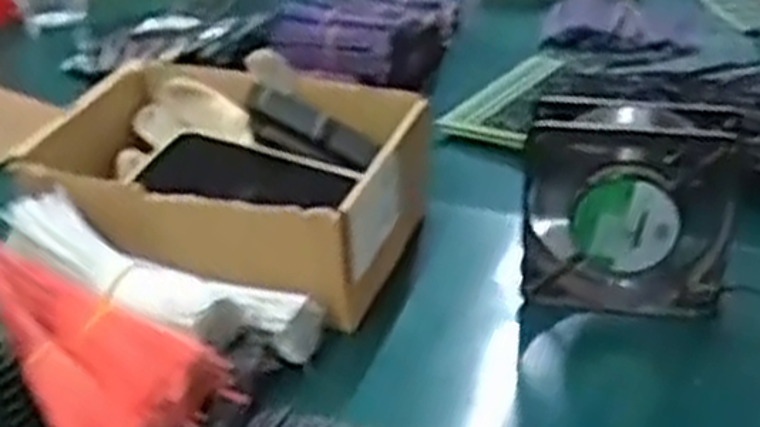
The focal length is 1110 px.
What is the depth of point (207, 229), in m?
0.667
